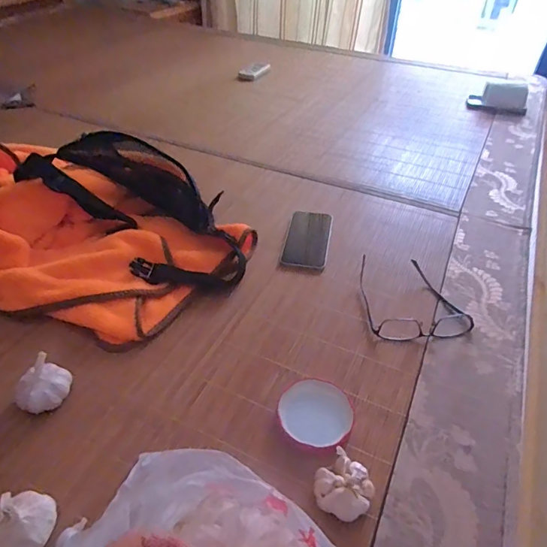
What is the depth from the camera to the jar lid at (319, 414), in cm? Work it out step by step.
Opposite edges: (276, 415), (354, 415)
Physical span across the view ≈ 8.4 cm
Span in the image = 354 - 276 = 78 px
Focal length ≈ 430 px
Depth = focal length · physical span / span in the image = 430 · 8.4 / 78 = 46.3 cm
